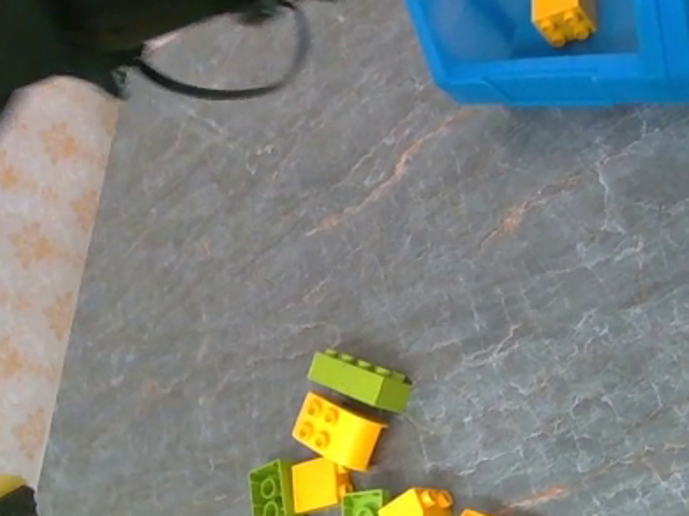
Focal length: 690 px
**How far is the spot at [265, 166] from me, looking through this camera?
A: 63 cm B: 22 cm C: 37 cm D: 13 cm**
A

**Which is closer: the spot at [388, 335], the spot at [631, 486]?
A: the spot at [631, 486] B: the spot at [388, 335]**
A

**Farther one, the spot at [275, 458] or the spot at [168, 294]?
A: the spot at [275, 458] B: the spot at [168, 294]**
B

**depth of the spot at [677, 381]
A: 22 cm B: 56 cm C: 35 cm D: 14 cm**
C

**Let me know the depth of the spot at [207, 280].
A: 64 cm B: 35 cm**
A

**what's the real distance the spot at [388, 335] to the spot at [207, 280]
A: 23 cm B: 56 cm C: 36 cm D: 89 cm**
A

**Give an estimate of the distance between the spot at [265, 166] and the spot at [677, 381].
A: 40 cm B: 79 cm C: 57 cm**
A

